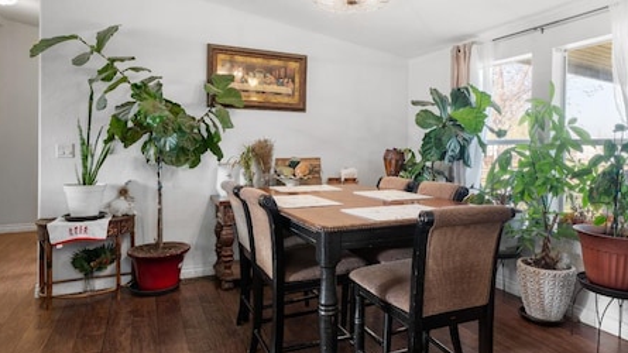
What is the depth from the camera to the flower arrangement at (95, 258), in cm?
305.7
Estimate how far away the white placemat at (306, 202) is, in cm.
219.9
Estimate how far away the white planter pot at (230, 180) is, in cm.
351.0
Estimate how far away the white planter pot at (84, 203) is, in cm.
290.8
